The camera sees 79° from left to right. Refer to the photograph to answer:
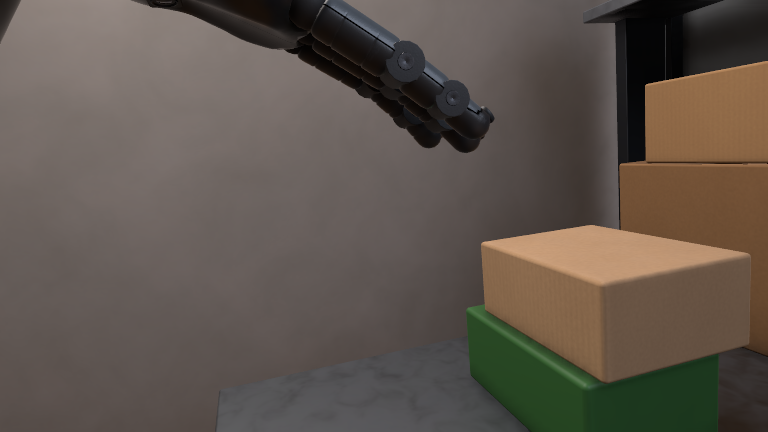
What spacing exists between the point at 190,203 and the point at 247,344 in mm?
561

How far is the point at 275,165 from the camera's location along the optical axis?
1711mm

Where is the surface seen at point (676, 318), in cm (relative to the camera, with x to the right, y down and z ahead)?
(36.8, 12.9, 59.0)

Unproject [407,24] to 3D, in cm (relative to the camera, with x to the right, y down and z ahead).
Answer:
(9.0, -73.2, 179.4)

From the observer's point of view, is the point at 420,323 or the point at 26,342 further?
the point at 420,323

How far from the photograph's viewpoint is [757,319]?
0.881 meters

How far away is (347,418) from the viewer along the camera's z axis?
2.632 ft

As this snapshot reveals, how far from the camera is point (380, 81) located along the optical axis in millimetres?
222

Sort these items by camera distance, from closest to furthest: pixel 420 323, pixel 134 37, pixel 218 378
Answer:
pixel 134 37, pixel 218 378, pixel 420 323

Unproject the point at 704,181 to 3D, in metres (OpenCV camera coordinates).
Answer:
(0.648, -0.070, 0.948)

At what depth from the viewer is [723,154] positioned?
91.4cm

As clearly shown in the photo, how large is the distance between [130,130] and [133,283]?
0.521 meters

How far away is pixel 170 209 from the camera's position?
1626 millimetres

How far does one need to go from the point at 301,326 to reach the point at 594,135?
150.9 centimetres

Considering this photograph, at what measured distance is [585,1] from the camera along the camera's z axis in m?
2.005

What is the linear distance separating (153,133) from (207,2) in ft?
5.164

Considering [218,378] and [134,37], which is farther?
[218,378]

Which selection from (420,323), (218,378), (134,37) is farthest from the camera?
(420,323)

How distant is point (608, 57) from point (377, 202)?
1226 millimetres

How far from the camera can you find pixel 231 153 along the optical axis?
166.3 centimetres

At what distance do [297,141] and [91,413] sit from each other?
46.79 inches

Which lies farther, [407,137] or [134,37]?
[407,137]

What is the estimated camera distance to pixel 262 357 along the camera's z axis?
1775 millimetres
